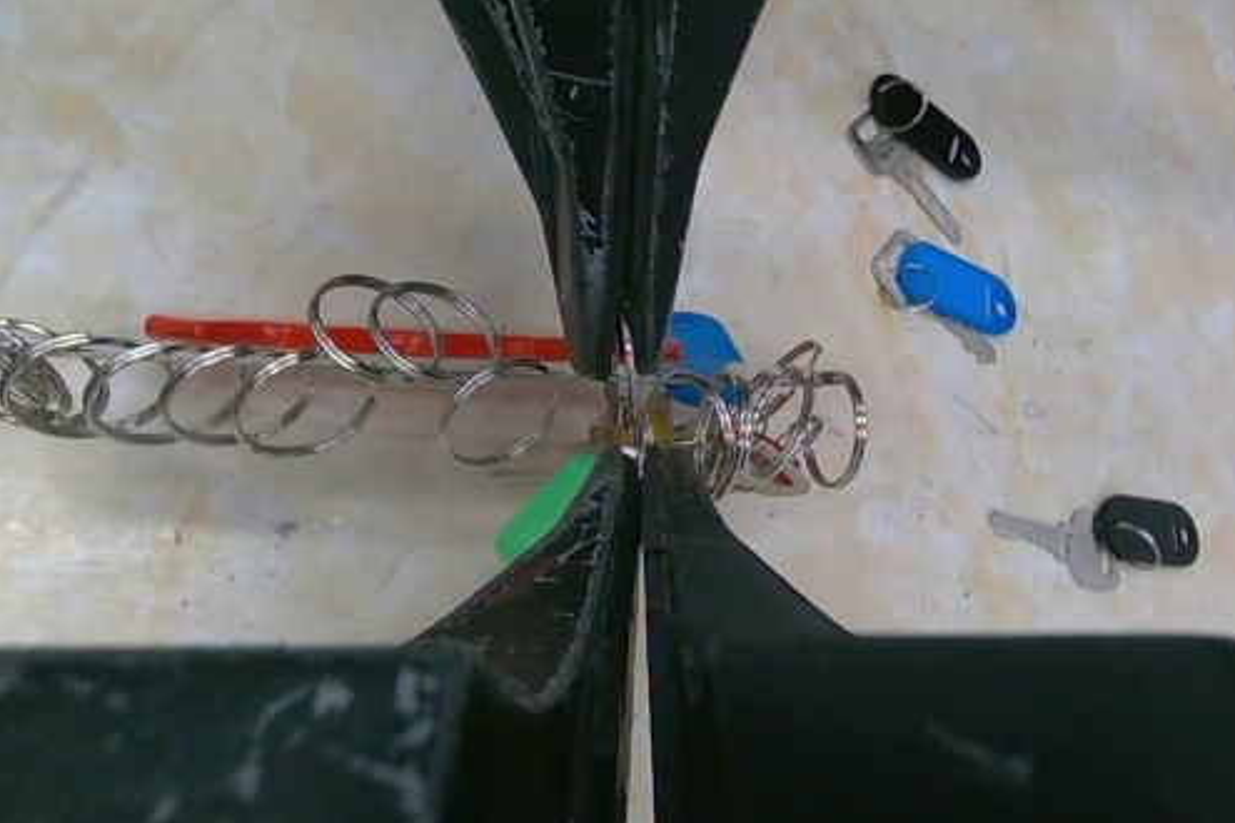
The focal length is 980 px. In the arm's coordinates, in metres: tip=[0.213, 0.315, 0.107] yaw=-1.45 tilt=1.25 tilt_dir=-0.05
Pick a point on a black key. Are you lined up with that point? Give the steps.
Black key: pixel (1141, 532)
Spot straight below the gripper: (470, 547)
Error right in the picture ≈ 0.208 m
Error up in the picture ≈ 0.014 m
Picture right, in the arm's axes = (cos(yaw), sin(yaw)) = (cos(-1.45), sin(-1.45)) = (0.121, -0.993)
Picture up, in the arm's axes = (-sin(yaw), cos(yaw)) = (0.993, 0.121)
Move = error right × picture right + error up × picture up = 0.208 × (0.121, -0.993) + 0.014 × (0.993, 0.121) = (0.039, -0.205) m
Target = tip + move = (0.213, 0.315) + (0.039, -0.205) = (0.252, 0.110) m
Distance to move = √(0.039² + (-0.205)²) = 0.209 m
Lined up (within 0.02 m)? 0.209 ≥ 0.02, so no
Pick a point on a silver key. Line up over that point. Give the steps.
Silver key: pixel (886, 158)
Spot straight below the gripper: (470, 547)
Error right in the picture ≈ 0.129 m
Error up in the picture ≈ 0.133 m
Picture right, in the arm's axes = (cos(yaw), sin(yaw)) = (cos(-1.45), sin(-1.45)) = (0.121, -0.993)
Picture up, in the arm's axes = (-sin(yaw), cos(yaw)) = (0.993, 0.121)
Move = error right × picture right + error up × picture up = 0.129 × (0.121, -0.993) + 0.133 × (0.993, 0.121) = (0.148, -0.112) m
Target = tip + move = (0.213, 0.315) + (0.148, -0.112) = (0.361, 0.203) m
Distance to move = √(0.148² + (-0.112)²) = 0.186 m
Lined up before the move (within 0.02 m)? 0.186 ≥ 0.02, so no
